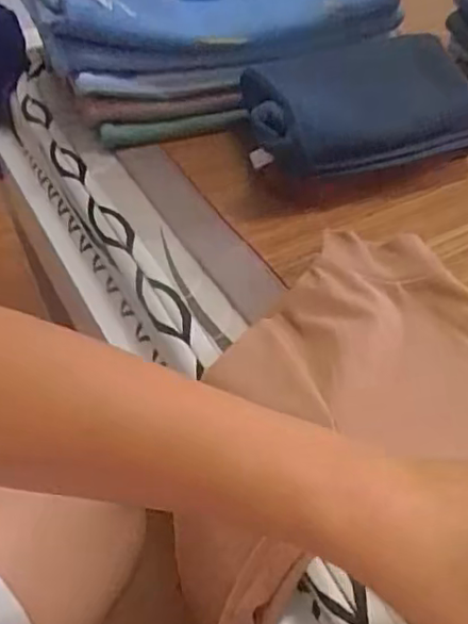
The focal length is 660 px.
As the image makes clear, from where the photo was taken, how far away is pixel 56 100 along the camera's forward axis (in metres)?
0.73

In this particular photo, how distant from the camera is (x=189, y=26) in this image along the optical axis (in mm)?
642

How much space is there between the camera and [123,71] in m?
0.64

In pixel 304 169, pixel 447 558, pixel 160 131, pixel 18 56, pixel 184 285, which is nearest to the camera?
pixel 447 558

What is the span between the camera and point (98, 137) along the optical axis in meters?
0.67

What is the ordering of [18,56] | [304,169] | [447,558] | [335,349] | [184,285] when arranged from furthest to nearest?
[18,56], [304,169], [184,285], [335,349], [447,558]

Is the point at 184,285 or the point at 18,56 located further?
the point at 18,56

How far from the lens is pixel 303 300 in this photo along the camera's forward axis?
0.49 meters

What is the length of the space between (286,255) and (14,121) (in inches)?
15.66

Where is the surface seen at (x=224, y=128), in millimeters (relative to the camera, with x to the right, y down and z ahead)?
(-8, -188, 691)

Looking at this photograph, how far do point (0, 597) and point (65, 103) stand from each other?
0.51 metres

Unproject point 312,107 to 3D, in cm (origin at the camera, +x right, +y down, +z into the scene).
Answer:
(7.0, -18.1, 59.0)

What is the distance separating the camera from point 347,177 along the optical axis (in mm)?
606

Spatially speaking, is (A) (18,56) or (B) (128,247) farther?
(A) (18,56)

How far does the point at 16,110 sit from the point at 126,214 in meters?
0.25

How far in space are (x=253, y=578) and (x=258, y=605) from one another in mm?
19

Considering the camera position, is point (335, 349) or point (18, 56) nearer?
point (335, 349)

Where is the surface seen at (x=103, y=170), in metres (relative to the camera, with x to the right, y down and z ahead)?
(-0.128, -0.139, 0.669)

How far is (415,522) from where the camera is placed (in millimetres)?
221

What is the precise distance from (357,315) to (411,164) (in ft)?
0.70

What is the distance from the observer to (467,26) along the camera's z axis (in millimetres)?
709

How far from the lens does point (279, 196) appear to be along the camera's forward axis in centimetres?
61.7

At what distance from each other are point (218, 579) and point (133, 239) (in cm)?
29.3
